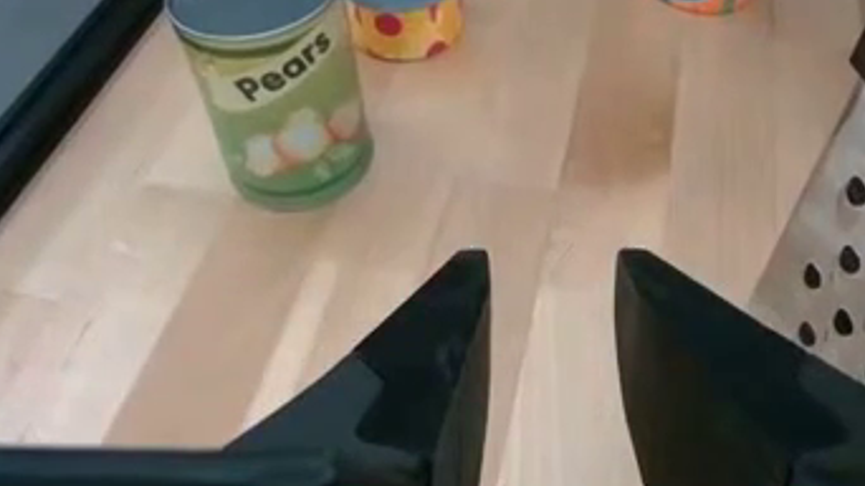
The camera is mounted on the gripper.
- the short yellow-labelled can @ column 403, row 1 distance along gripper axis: 0.310m
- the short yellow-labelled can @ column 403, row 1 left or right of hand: left
